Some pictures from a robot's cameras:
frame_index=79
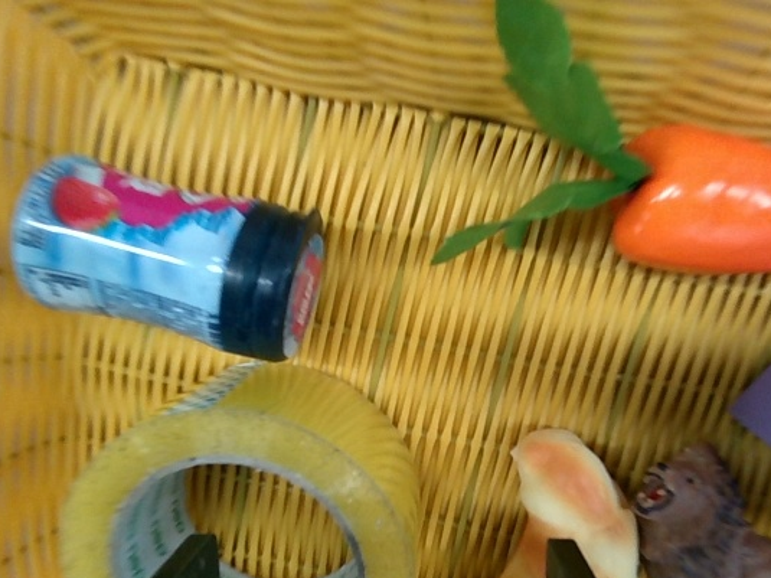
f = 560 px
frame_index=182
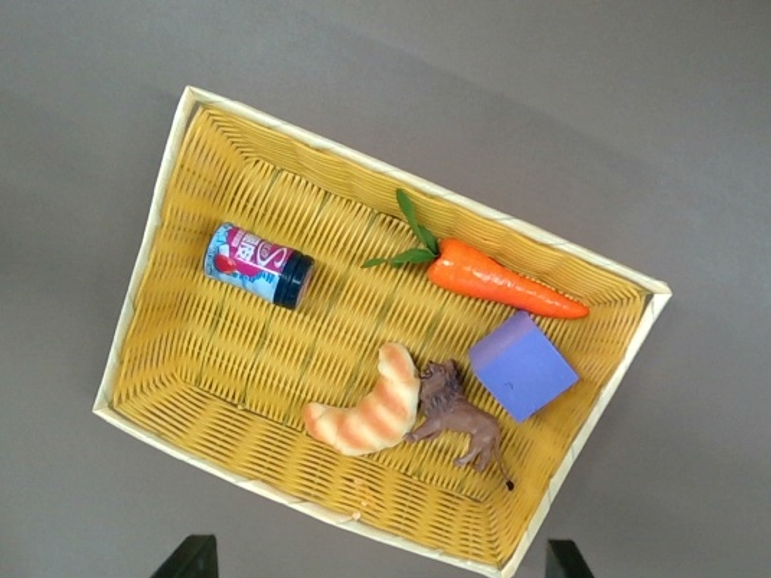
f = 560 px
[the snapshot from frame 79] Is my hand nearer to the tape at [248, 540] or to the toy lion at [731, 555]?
The tape is the closer one.
